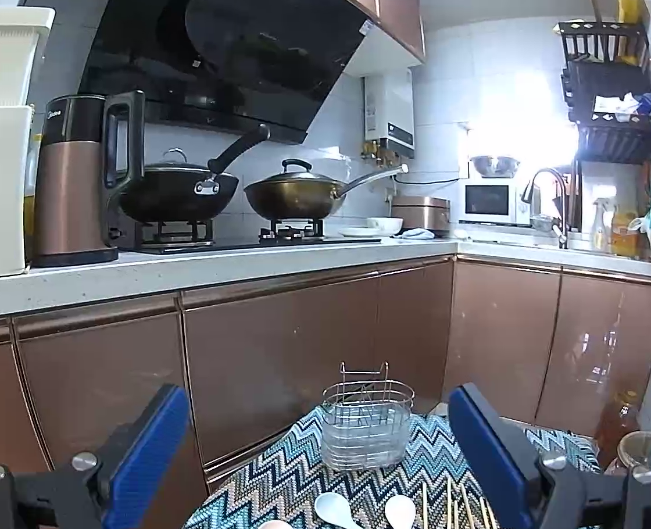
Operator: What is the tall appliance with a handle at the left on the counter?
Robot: An electric kettle
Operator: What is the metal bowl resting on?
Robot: The metal bowl is on top of the microwave.
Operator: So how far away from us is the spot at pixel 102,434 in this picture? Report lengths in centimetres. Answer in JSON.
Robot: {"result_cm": 40.5}
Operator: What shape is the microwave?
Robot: The microwave is rectangular.
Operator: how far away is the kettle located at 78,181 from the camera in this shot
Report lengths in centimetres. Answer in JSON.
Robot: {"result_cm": 41.7}
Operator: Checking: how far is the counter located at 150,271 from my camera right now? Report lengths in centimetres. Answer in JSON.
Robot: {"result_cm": 46.3}
